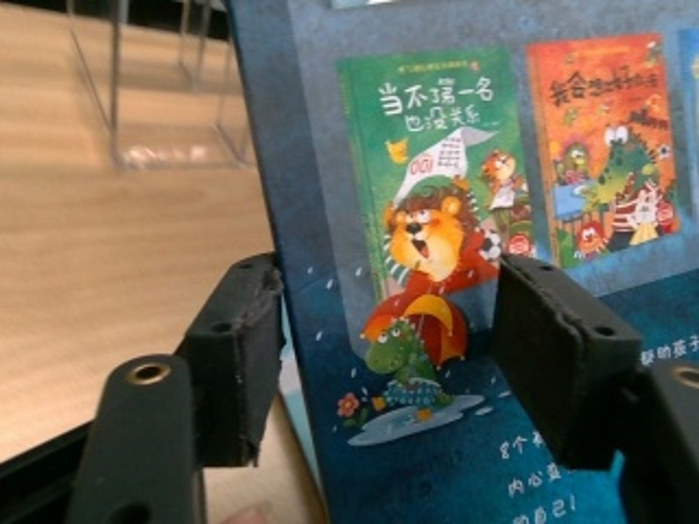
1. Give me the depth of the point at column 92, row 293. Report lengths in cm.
About 20.9cm from the camera.
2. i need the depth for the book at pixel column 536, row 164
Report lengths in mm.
Its depth is about 105mm.
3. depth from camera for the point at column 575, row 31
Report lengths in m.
Roughly 0.107m from the viewpoint.
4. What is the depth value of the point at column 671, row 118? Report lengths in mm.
Approximately 118mm.
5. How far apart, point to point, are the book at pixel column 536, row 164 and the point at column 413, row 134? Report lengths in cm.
About 3.0cm.
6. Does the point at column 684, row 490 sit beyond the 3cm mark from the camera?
Yes
